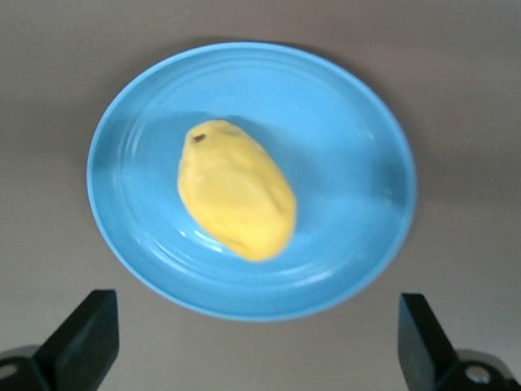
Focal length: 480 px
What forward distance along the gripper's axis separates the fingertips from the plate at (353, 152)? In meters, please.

0.127 meters ahead.

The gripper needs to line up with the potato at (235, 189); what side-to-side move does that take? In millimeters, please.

My estimate is 19 millimeters left.

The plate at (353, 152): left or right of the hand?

Right, no doubt.

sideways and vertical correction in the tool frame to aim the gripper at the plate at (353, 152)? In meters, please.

It's 0.047 meters right and 0.031 meters up.

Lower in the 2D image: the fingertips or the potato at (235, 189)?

The fingertips are lower in the 2D image.

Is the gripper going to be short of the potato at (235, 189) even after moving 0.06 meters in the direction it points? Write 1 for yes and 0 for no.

1

